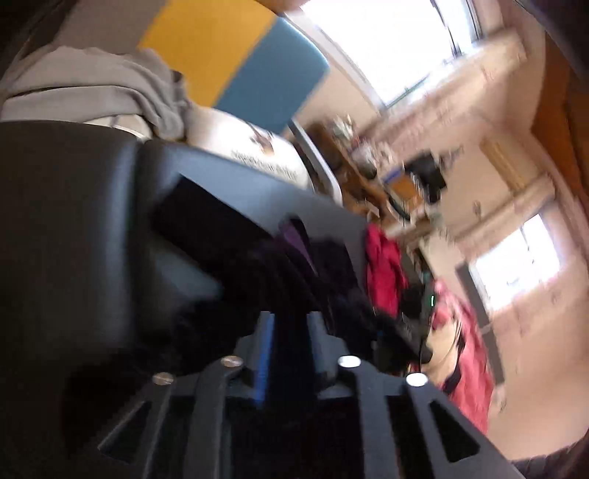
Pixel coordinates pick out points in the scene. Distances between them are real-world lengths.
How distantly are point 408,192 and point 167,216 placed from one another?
2.279 metres

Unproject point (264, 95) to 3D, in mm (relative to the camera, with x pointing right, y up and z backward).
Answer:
(-109, 646, -745)

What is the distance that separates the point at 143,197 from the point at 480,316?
3.261 meters

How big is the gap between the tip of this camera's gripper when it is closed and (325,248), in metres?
0.343

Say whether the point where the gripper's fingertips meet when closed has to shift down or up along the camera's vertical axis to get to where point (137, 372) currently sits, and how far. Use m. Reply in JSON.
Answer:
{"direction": "down", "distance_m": 0.073}

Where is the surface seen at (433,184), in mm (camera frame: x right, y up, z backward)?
(1631, 805, -2120)

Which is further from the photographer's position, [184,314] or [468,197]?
[468,197]

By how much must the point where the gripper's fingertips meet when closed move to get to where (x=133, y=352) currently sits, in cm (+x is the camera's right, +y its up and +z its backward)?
(-14.8, -5.7, -2.9)

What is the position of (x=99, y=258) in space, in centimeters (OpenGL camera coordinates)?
(-20.4, -0.3, -17.7)

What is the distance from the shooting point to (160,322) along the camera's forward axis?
197 mm

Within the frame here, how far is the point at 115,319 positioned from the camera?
6.46 inches

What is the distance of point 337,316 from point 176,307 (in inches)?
7.36

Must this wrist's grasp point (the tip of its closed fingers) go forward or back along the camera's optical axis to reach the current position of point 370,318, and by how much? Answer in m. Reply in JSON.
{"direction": "forward", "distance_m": 0.119}

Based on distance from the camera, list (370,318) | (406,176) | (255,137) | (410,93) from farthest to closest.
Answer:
(406,176) > (410,93) > (255,137) > (370,318)

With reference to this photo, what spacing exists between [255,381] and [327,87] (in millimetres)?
1475

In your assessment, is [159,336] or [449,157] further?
[449,157]

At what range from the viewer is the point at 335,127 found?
1241 mm

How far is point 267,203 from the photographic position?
1.416 ft

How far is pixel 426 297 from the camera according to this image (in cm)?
27.2

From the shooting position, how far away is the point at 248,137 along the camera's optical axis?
0.675m

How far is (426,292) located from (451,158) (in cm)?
185.2

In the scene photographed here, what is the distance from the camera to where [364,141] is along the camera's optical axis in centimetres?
126.2

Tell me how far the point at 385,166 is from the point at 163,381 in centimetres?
168.9

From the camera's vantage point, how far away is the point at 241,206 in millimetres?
379

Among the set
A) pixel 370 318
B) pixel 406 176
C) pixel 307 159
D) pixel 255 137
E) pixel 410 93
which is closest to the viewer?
pixel 370 318

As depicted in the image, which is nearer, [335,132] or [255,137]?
[255,137]

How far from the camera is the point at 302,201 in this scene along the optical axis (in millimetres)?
535
